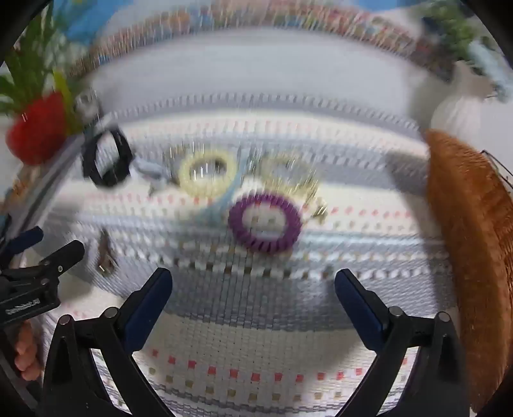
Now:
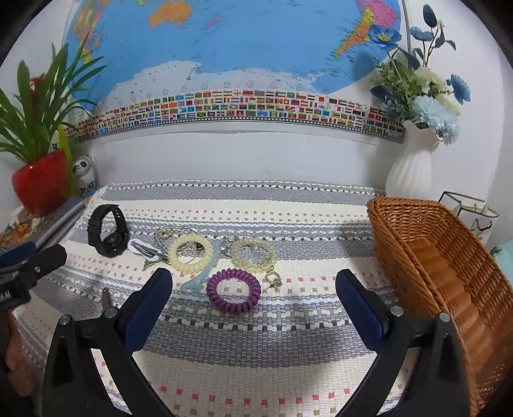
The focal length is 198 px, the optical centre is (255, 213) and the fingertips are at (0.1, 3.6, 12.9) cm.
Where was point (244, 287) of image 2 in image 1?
[278, 217]
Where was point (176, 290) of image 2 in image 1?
[188, 222]
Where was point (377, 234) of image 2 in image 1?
[435, 176]
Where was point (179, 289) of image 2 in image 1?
[192, 221]
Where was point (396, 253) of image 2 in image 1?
[457, 200]
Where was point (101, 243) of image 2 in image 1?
[98, 173]
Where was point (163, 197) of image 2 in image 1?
[175, 113]
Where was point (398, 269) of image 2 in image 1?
[455, 218]
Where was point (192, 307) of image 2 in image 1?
[209, 244]
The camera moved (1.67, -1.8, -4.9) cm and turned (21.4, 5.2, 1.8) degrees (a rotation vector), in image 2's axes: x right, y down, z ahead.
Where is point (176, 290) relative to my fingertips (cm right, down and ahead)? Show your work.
Match in image 1: (188, 222)
Lens distortion: too large to triangulate
Estimated depth: about 18.0 cm
Right of the camera: about -8.1 cm
Down from the camera: about 7.9 cm
From the fingertips = (right, down, depth) - fingertips = (-8.1, 7.9, 18.0) - (0.1, 3.6, 12.9) = (-8.2, 4.3, 5.1) cm
Between the fingers? no
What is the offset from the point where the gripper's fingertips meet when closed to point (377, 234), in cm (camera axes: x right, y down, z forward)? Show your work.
Match in image 1: (435, 176)
Lens distortion: too large to triangulate
Estimated depth: about 18.4 cm
Right of the camera: about 13.2 cm
Down from the camera: about 2.3 cm
From the fingertips = (right, down, depth) - fingertips = (13.2, 2.3, 18.4) - (0.1, 3.6, 12.9) = (13.1, -1.3, 5.5) cm
Between the fingers? no
